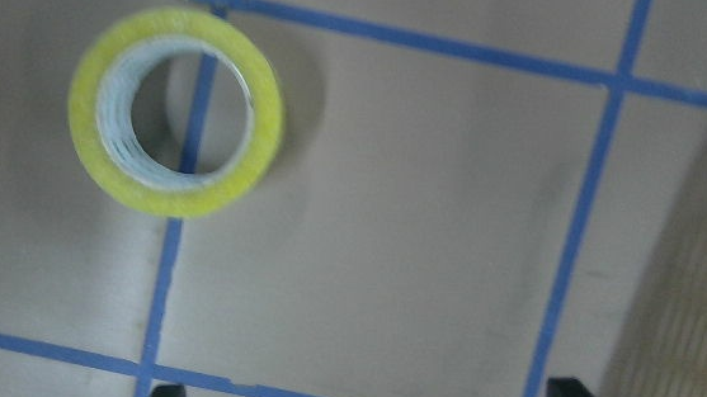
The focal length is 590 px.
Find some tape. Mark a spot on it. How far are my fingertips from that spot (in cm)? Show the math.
Where the fingertips would meet: pixel (362, 395), depth ~ 16.0 cm
Tape: pixel (142, 41), depth ~ 30.2 cm
Ahead = object depth - fingertip depth = 30.2 - 16.0 = 14.2 cm
Right of the fingertips ~ -10.2 cm
Down from the fingertips ~ -13.1 cm
Straight-line distance = sqrt(ahead**2 + right**2 + down**2) = sqrt(14.2**2 + (-10.2)**2 + (-13.1)**2) = 21.8 cm
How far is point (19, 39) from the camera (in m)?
0.351
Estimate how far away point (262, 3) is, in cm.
34.6
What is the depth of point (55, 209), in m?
0.365
